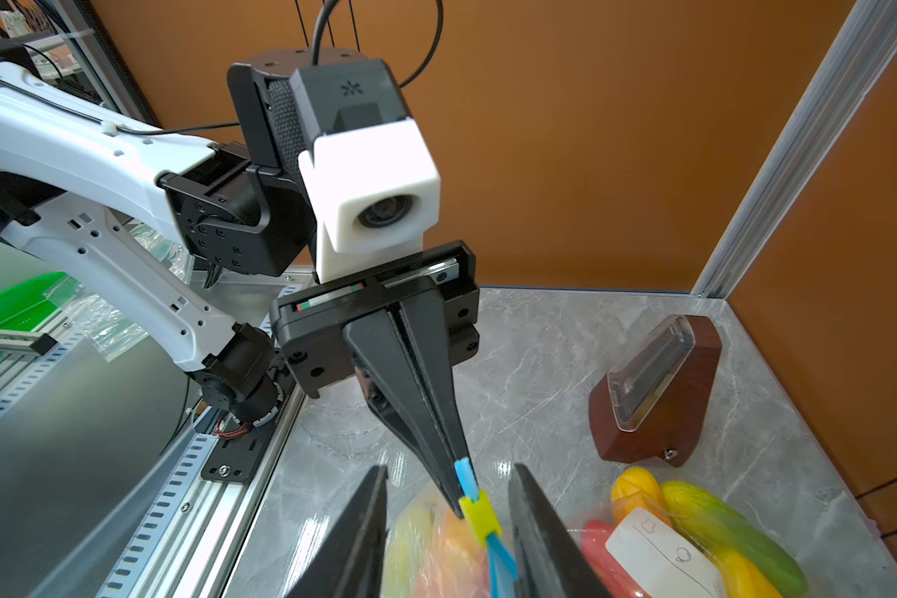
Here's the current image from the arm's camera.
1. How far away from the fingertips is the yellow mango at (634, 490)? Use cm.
About 36.6 centimetres.
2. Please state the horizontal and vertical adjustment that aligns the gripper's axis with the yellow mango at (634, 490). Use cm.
19.8 centimetres to the right; 25.4 centimetres down.
